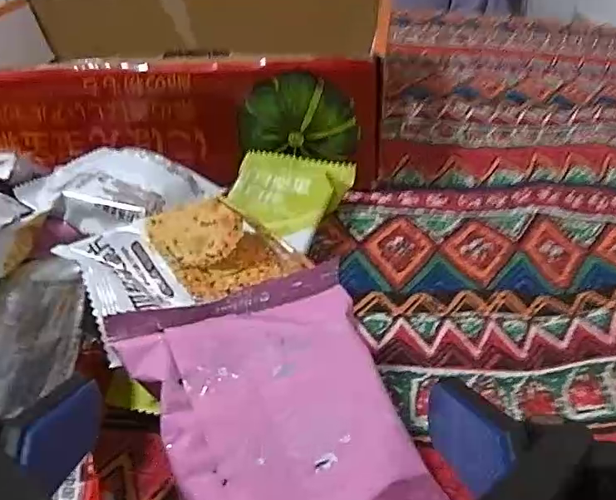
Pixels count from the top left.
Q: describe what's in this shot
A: A gripper's two blue-padded fingers are near a pile of snack packets, with a pink one in front, next to an open red cardboard box on a colorful zigzag-and-diamond patterned cloth.
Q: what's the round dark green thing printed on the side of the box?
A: a pumpkin or squash
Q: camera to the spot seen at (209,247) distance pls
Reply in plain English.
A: 8 inches from the camera.
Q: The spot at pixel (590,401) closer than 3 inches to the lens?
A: No
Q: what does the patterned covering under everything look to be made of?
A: woven fabric
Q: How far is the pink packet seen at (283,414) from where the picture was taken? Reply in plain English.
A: Somewhere near 6 inches.
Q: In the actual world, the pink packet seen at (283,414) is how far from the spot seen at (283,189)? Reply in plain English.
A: 5 inches
